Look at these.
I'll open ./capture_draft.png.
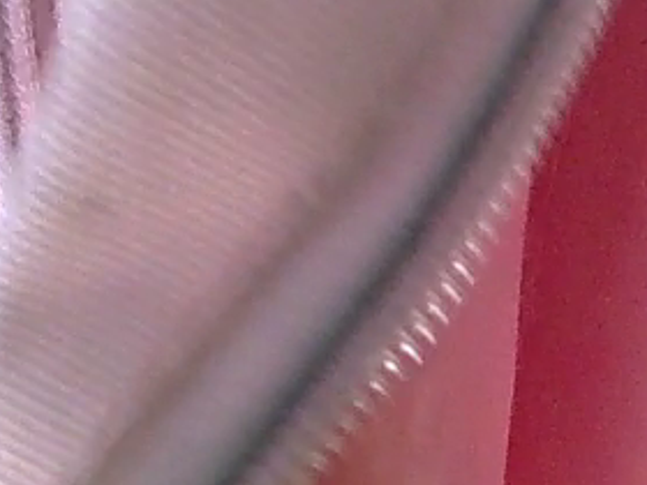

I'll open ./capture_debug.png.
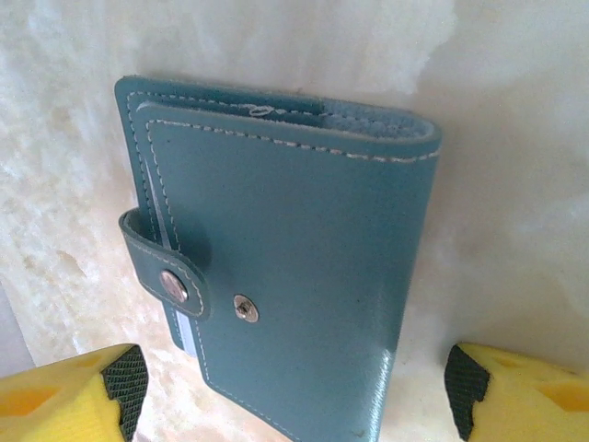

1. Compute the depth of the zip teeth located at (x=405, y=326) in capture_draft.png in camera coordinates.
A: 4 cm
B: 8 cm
B
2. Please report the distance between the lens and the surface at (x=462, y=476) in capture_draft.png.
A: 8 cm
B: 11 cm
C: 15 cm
B
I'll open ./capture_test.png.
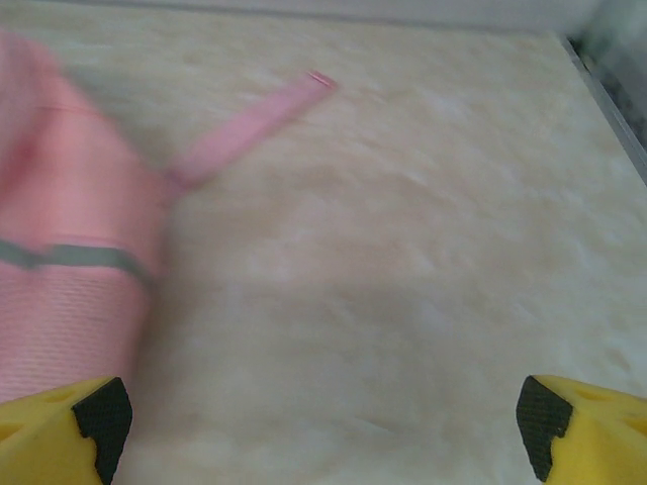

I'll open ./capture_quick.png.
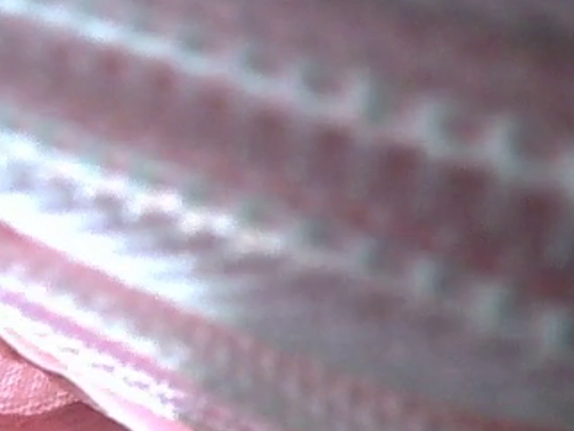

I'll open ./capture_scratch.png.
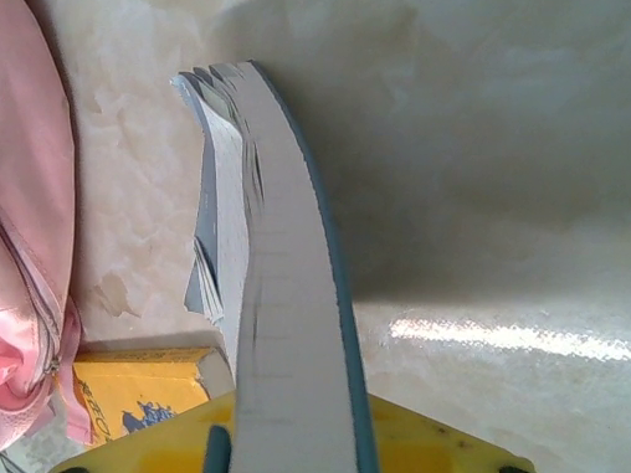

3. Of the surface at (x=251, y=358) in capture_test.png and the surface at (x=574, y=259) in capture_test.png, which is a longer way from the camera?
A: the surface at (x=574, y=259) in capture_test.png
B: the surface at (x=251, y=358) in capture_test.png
A
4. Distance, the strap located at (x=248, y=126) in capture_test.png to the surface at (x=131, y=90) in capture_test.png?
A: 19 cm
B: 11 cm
B
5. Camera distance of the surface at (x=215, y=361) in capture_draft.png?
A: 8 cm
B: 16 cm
A
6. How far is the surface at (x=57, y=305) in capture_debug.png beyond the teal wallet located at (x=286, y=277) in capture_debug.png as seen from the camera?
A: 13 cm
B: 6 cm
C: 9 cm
A
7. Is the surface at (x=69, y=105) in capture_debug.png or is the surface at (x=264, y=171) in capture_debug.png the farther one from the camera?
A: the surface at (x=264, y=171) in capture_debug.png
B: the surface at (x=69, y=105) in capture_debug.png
B
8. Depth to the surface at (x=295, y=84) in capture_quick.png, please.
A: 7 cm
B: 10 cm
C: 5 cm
C
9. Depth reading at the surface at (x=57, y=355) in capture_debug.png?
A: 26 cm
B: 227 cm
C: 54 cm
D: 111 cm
A
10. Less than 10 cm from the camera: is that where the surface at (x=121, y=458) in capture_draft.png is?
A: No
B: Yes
B
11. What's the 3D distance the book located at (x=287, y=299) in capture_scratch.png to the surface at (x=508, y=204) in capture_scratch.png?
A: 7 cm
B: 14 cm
A
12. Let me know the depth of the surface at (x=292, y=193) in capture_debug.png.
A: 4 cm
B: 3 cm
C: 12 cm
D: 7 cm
D
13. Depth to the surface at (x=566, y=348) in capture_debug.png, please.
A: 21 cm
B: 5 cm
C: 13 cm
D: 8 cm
D
